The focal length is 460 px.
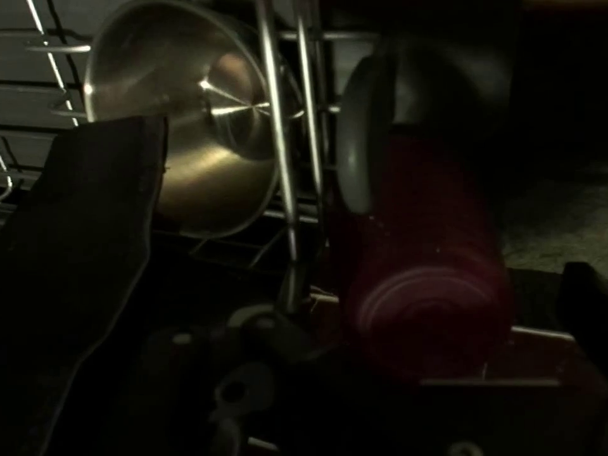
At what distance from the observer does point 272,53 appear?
0.454ft

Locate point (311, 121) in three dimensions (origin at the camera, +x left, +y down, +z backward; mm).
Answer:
(-3, -41, -178)

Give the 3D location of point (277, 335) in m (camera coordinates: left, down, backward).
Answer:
(0.006, 0.026, -0.112)

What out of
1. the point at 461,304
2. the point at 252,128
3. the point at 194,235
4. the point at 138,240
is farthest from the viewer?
the point at 252,128

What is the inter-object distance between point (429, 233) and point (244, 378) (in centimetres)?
7.2

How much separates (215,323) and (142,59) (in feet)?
0.368

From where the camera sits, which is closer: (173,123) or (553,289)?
(173,123)

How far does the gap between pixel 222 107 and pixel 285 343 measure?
0.152 m

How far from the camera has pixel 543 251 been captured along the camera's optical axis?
257 millimetres

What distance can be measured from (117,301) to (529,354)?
0.609 ft

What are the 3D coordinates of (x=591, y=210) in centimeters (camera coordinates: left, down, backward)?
(-15.2, -0.9, -23.4)

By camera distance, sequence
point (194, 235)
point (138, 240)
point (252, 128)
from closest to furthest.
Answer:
point (138, 240)
point (194, 235)
point (252, 128)

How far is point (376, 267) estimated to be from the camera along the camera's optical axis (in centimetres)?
14.6

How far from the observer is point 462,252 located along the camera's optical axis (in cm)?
14.0

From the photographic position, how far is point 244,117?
22.9cm

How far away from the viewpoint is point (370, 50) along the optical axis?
212 millimetres

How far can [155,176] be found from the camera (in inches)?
7.23

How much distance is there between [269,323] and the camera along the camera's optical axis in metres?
0.116

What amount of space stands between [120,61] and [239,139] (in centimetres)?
6.2

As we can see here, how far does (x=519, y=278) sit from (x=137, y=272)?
8.12 inches

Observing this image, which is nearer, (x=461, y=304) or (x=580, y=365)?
(x=461, y=304)

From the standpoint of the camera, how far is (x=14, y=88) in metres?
0.305

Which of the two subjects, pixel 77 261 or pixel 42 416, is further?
pixel 77 261
